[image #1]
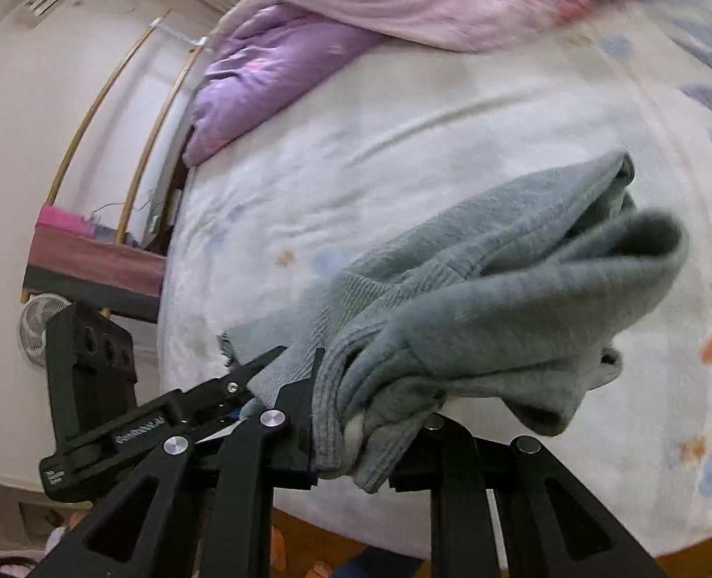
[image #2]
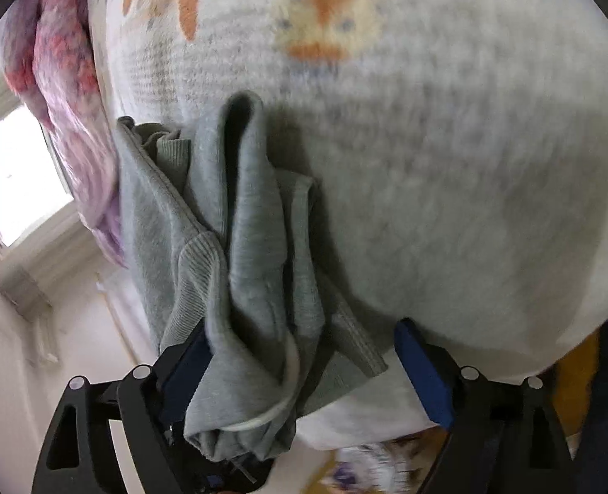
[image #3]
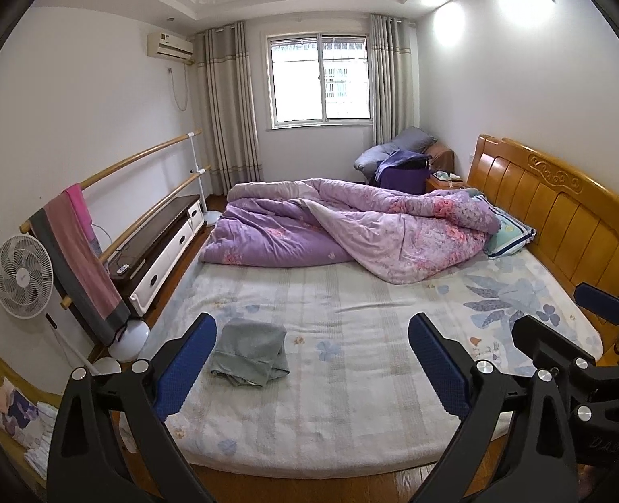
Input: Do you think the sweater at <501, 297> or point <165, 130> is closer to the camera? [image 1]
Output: the sweater at <501, 297>
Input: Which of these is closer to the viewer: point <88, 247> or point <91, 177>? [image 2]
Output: point <91, 177>
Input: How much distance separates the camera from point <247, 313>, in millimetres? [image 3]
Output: roughly 936 mm
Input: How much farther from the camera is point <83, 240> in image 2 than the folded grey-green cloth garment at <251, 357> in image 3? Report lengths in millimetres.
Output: 1586 mm
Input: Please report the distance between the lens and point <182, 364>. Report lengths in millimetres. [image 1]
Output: roughly 729 mm
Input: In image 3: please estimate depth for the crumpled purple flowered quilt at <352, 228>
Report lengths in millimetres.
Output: roughly 1174 mm
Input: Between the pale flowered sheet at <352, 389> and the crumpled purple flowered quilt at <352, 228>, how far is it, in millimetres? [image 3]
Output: roughly 745 mm
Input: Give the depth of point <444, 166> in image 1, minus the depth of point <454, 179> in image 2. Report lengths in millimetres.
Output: 336 mm
